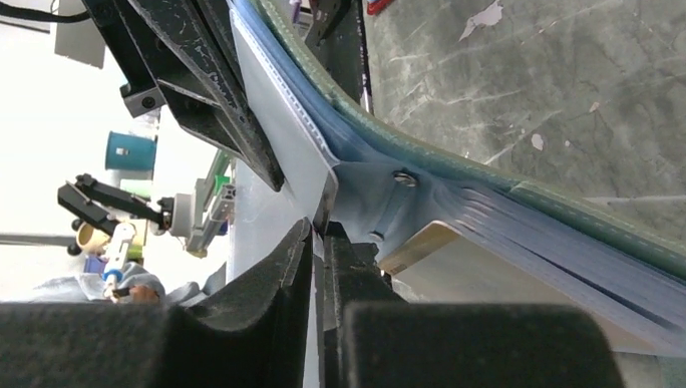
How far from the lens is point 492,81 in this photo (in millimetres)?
223

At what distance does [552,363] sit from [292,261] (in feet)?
0.253

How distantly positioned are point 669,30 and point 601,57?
2.4 cm

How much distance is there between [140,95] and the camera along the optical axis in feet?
0.645

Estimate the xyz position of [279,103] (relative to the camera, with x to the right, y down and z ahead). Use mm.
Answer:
(-19, -26, 126)

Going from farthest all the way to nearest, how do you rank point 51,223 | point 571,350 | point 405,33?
point 51,223 > point 405,33 > point 571,350

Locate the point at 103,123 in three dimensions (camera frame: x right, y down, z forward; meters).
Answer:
(-1.509, -0.443, 2.684)

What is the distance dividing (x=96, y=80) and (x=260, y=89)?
10.202ft

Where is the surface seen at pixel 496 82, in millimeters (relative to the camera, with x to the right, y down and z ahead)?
(78, -57, 220)

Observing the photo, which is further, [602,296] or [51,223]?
[51,223]

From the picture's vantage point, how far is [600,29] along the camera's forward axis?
0.171m

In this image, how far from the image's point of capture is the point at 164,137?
276.1cm

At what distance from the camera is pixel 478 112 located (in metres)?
0.230

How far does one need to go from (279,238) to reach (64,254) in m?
2.431

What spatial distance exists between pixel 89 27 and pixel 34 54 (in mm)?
2241

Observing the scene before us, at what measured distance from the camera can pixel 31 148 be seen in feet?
8.061

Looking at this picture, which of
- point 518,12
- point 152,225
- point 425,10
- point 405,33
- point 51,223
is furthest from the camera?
point 51,223

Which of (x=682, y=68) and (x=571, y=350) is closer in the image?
(x=571, y=350)

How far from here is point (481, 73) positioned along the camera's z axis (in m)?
0.231

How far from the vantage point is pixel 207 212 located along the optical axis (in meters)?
0.991

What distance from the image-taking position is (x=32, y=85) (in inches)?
99.51

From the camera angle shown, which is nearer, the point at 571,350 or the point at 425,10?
the point at 571,350

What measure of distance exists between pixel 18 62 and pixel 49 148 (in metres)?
0.566
